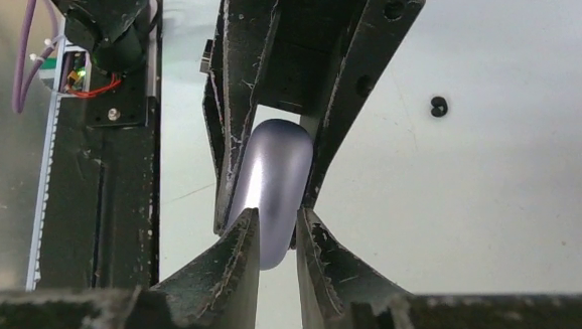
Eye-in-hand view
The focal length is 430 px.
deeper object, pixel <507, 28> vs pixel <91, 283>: Pixel <507, 28>.
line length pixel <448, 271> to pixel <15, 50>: 602 mm.
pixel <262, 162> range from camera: 170 mm.
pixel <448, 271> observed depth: 477 mm.
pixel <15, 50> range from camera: 556 mm.
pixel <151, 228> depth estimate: 477 mm.
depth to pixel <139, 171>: 499 mm.
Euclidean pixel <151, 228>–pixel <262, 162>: 347 mm.
